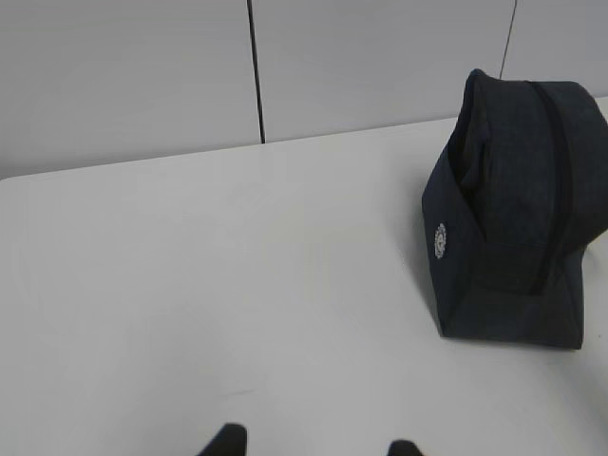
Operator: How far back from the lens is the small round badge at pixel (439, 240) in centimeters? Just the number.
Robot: 38.7
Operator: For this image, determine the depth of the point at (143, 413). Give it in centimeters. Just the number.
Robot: 34.5
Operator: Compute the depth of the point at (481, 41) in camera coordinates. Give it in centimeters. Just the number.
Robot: 59.1
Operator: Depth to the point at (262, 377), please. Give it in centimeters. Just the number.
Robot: 36.3
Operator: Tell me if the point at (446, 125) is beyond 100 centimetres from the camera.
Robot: No.
